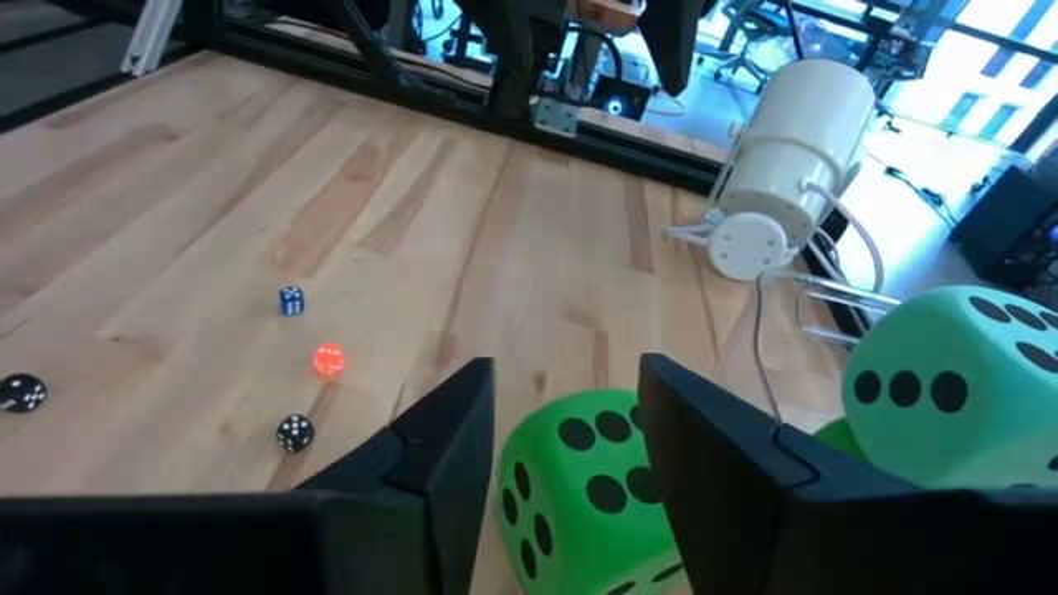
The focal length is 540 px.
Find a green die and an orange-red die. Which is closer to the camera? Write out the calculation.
Green die: pixel (949, 385), depth: about 22.0 cm
Orange-red die: pixel (328, 357), depth: about 31.9 cm
Comparison: 22.0 < 31.9
Closer to the camera: green die
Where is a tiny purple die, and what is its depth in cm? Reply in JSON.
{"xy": [291, 296], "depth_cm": 34.7}
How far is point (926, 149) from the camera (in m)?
3.68
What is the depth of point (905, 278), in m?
2.60
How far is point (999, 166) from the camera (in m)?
3.48
